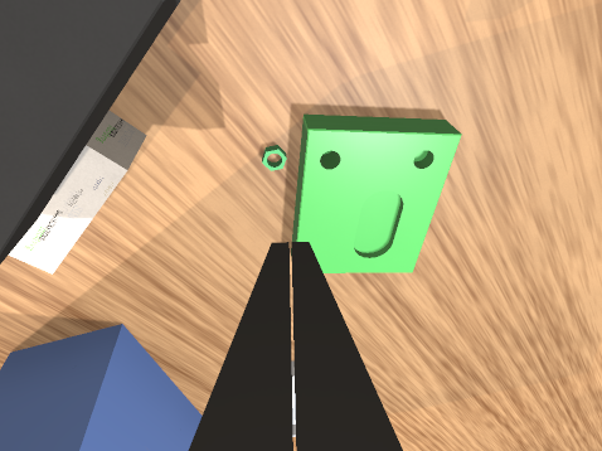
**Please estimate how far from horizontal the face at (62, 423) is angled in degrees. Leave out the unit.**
90

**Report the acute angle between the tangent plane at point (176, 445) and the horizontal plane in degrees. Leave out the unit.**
90

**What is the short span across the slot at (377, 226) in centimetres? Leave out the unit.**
2.0

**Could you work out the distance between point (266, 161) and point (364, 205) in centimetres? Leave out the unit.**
5.0

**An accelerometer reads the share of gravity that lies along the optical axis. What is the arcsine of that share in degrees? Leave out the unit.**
53

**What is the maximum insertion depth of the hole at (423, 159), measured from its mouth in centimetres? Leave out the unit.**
0.7

